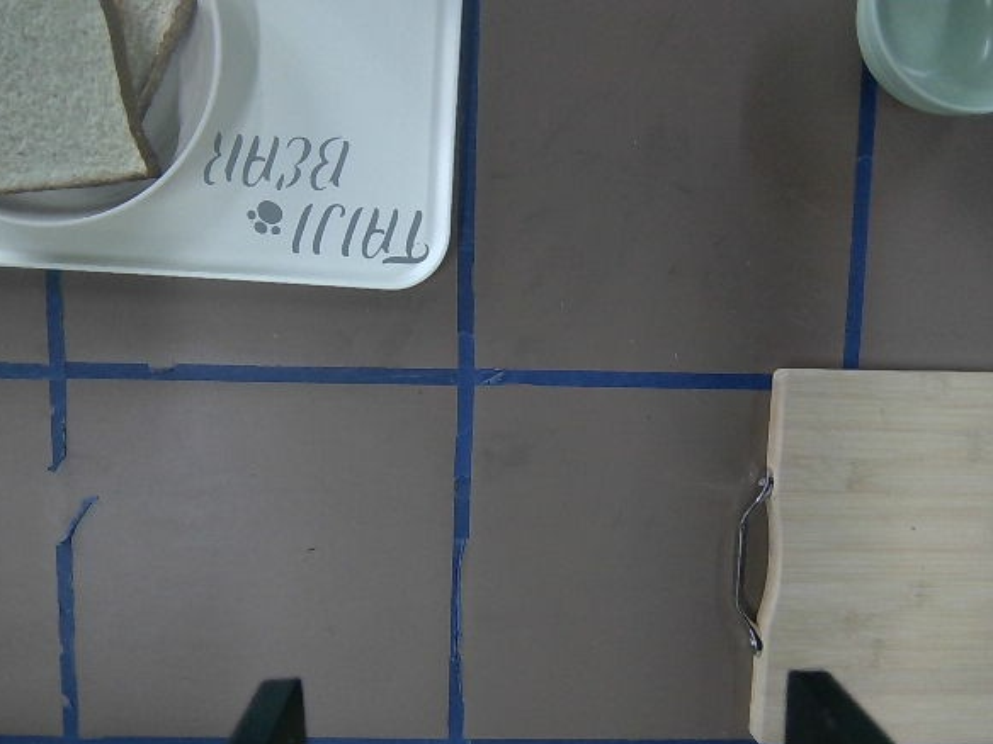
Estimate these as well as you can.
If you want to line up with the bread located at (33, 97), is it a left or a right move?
Left.
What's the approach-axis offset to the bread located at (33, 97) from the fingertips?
28.0 centimeters.
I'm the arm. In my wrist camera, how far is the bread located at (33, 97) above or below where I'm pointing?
Up 19.3 centimeters.
